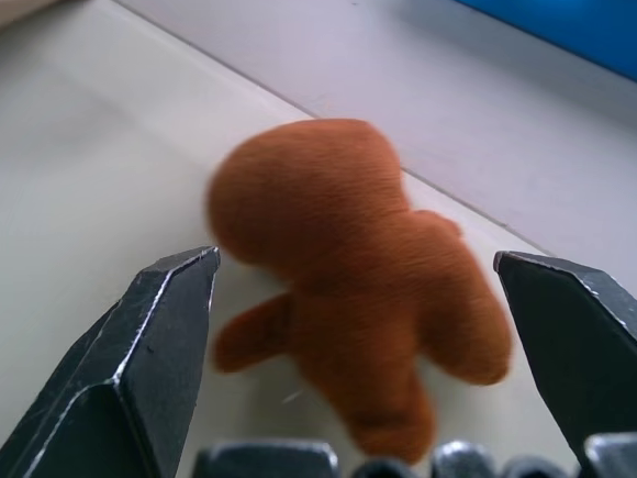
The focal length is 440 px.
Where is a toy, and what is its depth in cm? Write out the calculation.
Pixel: (351, 269)
Edge pixels: (218, 169), (417, 369)
Span in the image = √((417 - 218)² + (369 - 169)²) = 282 px
Physical span ≈ 8.1 cm
Depth = focal length × physical span / span in the image = 440 × 8.1 / 282 = 12.6 cm
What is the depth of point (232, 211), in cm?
12.3
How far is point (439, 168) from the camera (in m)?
0.191
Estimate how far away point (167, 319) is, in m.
0.072
